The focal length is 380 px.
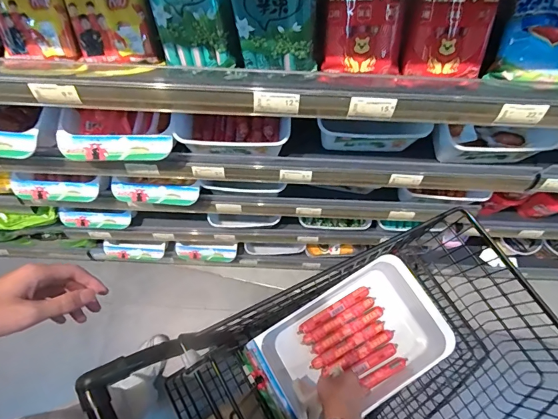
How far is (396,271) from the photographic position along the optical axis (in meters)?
0.78

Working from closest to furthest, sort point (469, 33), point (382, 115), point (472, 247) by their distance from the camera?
point (469, 33) < point (382, 115) < point (472, 247)

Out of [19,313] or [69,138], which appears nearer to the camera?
[19,313]

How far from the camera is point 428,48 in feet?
1.64

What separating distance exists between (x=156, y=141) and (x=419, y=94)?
18.06 inches

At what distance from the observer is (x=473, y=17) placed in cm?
47.6

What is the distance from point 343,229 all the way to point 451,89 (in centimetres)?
65.5

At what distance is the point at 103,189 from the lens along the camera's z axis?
967 mm

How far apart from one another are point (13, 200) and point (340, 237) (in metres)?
0.98

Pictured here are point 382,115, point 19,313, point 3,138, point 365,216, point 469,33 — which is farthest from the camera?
point 365,216

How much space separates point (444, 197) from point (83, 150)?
798 millimetres

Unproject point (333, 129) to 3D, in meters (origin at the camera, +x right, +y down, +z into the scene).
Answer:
(0.100, -0.147, 0.688)

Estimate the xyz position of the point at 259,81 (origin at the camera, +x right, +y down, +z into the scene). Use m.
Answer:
(-0.027, -0.181, 0.529)

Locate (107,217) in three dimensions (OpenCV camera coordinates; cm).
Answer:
(-51.5, 2.3, 113.1)

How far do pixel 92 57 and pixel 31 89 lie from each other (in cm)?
11.4

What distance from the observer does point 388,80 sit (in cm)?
51.6

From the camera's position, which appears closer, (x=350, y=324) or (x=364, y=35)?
(x=364, y=35)

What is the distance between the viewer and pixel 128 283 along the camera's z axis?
1.62m

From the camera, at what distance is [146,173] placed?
795 mm

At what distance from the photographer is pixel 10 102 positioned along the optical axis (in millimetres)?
579

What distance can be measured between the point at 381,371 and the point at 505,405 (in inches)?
9.68

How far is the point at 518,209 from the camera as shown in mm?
1059
